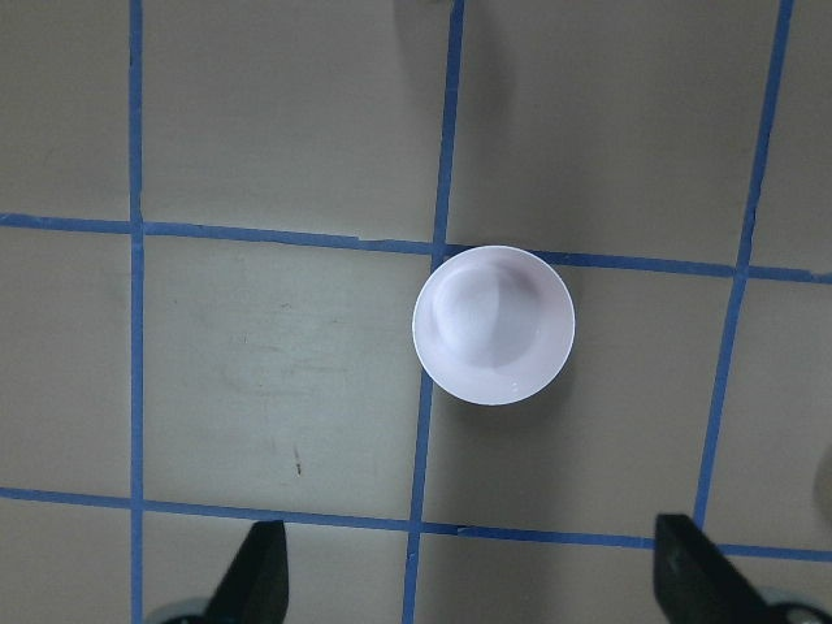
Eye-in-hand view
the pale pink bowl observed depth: 19 in.
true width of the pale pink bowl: 5 in.
